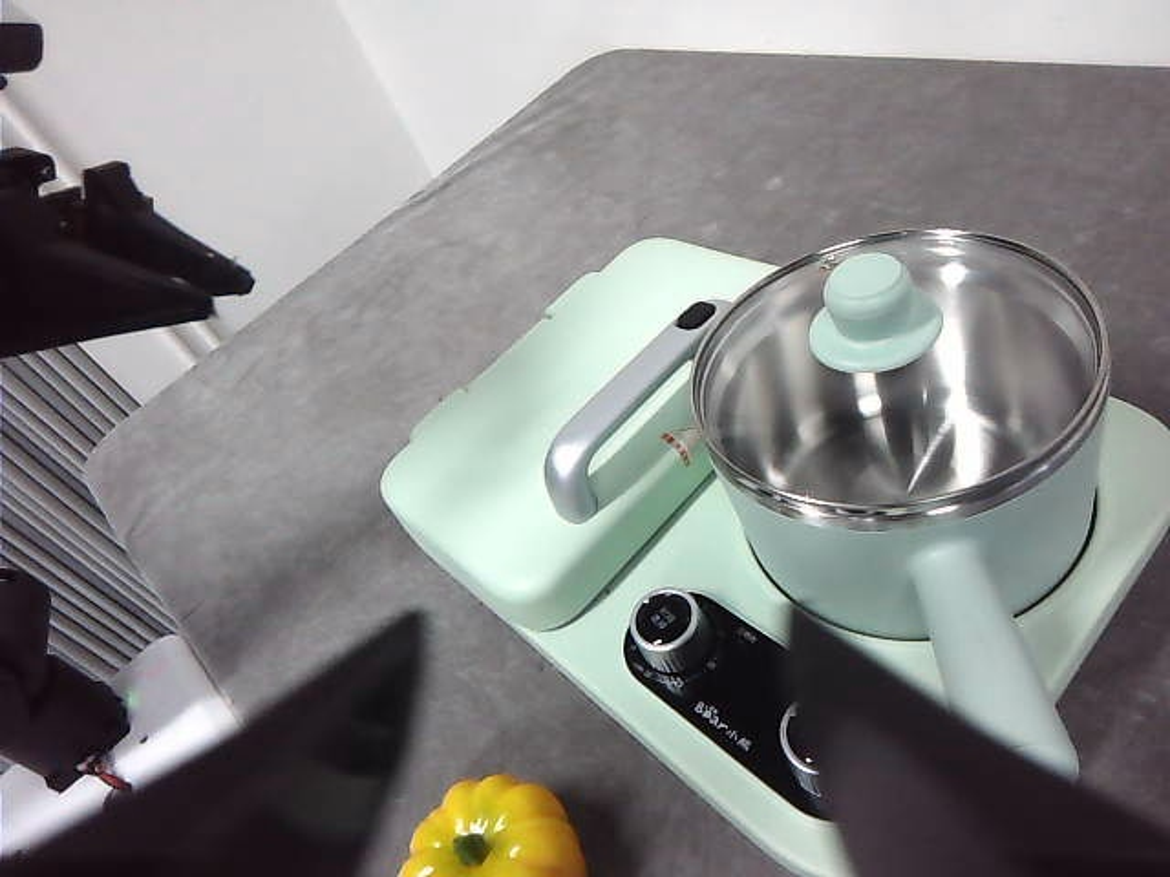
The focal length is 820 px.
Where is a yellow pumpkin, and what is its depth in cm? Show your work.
Position in the image: (498, 826)
Endpoints: (417, 825), (571, 825)
Apparent size = 571 − 417 = 154 px
Real size ≈ 7.1 cm
Depth = focal length × real size / apparent size = 820 × 7.1 / 154 = 37.8 cm
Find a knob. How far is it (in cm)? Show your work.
Position in the image: (671, 631)
Endpoints: (647, 598), (695, 667)
Apparent size = √((695 − 647)² + (667 − 598)²) = 84 px
Real size ≈ 3.7 cm
Depth = focal length × real size / apparent size = 820 × 3.7 / 84 = 36.1 cm
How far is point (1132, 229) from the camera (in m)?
0.53
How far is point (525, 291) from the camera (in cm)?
73.8
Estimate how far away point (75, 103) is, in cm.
125.8
